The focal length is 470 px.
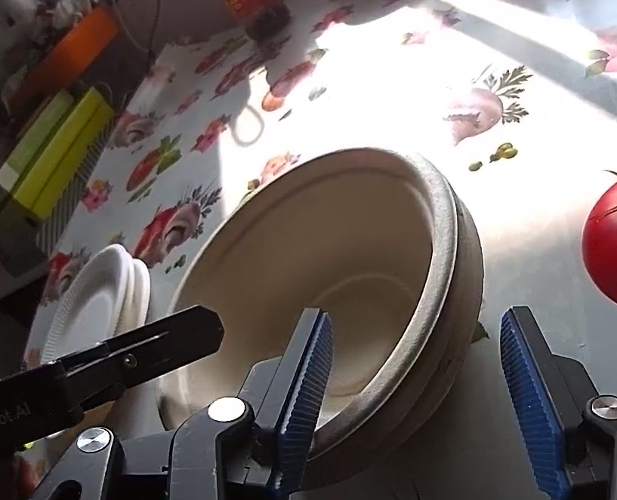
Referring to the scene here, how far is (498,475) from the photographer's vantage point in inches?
5.24

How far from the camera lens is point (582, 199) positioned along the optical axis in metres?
0.167

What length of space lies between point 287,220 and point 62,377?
0.120 m

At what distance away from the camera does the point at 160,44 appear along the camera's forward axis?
2.822 ft

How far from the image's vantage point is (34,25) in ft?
2.562

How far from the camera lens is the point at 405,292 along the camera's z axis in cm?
18.3

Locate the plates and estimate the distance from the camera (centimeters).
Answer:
[97, 297], 38.6 centimeters

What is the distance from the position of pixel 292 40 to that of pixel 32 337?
19.37 inches

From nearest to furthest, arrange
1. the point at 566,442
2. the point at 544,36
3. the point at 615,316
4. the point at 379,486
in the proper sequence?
1. the point at 566,442
2. the point at 615,316
3. the point at 379,486
4. the point at 544,36

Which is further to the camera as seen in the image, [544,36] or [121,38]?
[121,38]

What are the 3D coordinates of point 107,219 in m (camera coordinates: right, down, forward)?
(-0.255, -0.031, 0.546)

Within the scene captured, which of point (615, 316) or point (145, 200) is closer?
point (615, 316)

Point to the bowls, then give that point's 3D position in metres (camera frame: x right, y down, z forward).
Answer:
(338, 260), at (0.013, 0.005, 0.205)

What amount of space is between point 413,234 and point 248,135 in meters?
0.276

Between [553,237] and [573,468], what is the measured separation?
0.124m

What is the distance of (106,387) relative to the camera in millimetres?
144

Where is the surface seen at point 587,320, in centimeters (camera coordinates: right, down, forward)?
(9.6, 2.7, 14.1)

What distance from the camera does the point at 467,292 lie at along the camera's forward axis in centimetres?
12.2

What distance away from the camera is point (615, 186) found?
158 millimetres
